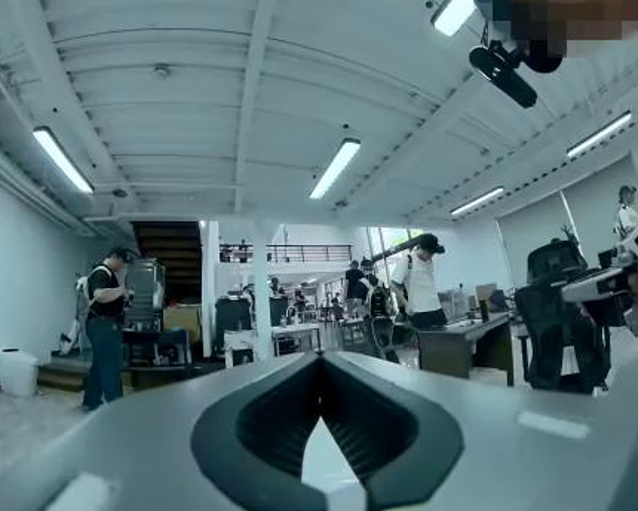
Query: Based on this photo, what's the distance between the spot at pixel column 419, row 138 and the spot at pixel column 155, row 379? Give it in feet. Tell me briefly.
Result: They're about 15.9 feet apart.
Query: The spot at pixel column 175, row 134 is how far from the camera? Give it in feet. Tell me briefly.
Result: 6.6 feet from the camera.
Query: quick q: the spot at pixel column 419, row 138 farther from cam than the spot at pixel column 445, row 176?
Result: no
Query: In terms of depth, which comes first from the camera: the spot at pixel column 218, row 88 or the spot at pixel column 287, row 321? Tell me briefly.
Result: The spot at pixel column 218, row 88, by the look of it.
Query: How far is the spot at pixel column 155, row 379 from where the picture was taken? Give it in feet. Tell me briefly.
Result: About 8.8 feet from the camera.
